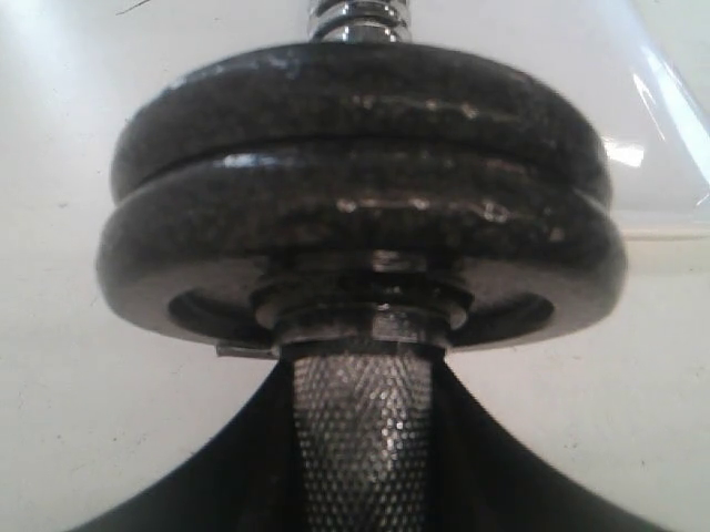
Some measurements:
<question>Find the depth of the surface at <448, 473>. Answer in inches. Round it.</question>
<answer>about 3 in</answer>
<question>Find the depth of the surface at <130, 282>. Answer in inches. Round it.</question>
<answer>about 3 in</answer>
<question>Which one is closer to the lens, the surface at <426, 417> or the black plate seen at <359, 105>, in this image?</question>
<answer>the black plate seen at <359, 105></answer>
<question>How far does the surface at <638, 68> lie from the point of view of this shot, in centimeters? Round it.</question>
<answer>about 29 cm</answer>
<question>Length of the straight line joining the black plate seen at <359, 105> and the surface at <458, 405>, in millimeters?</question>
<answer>about 54 mm</answer>
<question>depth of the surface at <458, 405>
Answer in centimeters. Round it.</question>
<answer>about 9 cm</answer>
